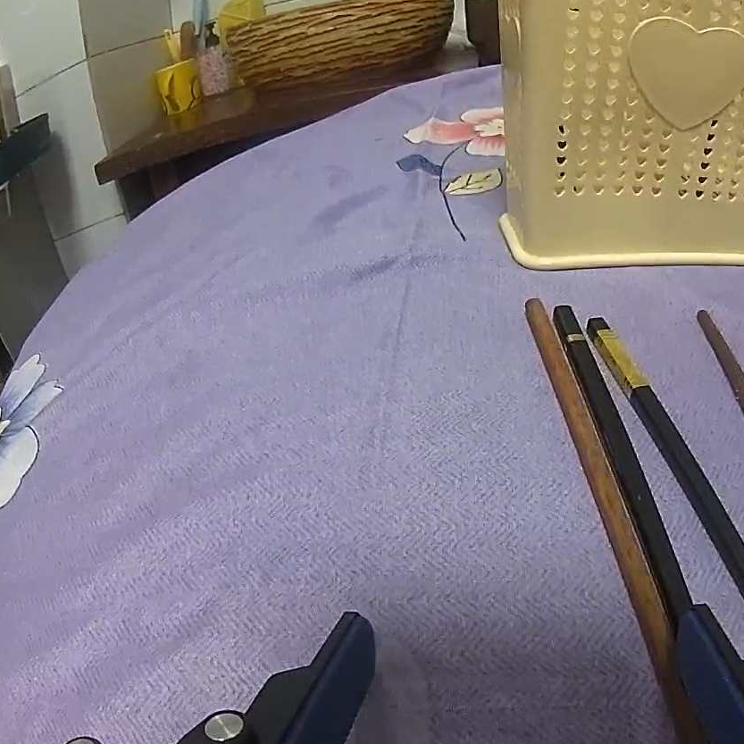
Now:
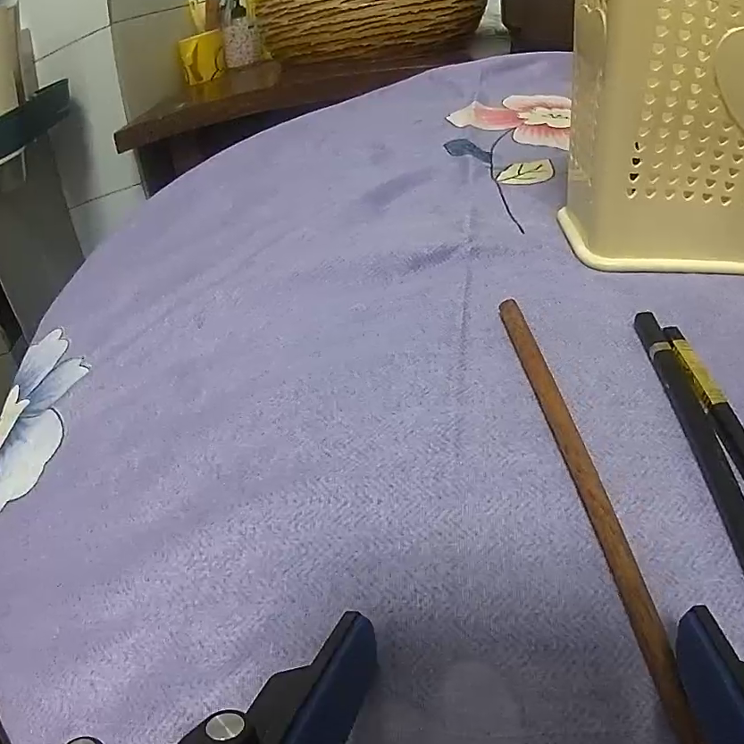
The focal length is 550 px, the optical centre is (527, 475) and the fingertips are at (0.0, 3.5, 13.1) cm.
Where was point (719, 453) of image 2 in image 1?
[640, 436]
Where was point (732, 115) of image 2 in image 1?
[653, 106]
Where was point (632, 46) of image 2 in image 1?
[545, 48]
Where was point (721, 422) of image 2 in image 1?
[643, 406]
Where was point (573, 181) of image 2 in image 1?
[510, 186]
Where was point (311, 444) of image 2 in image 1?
[252, 447]
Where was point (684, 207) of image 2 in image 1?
[615, 201]
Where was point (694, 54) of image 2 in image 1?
[607, 50]
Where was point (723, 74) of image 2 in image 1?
[638, 66]
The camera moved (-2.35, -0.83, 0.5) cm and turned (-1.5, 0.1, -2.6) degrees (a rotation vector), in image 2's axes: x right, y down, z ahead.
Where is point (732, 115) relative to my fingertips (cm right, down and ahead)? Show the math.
In image 1: (653, 106)
Lens distortion: too large to triangulate
Depth by eye ~ 17.0 cm
Right of the camera ~ 8.1 cm
Down from the camera ~ -14.1 cm
Offset = (right, down, depth) - fingertips = (8.1, -14.1, 17.0) - (0.0, 3.5, 13.1) = (8.1, -17.6, 3.9) cm
Between the fingers? no
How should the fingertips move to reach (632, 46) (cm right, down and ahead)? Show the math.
In image 1: (545, 48)
Lens distortion: too large to triangulate
Depth by eye ~ 14.7 cm
Right of the camera ~ 3.7 cm
Down from the camera ~ -15.1 cm
Offset = (right, down, depth) - fingertips = (3.7, -15.1, 14.7) - (0.0, 3.5, 13.1) = (3.7, -18.6, 1.6) cm
Between the fingers? no
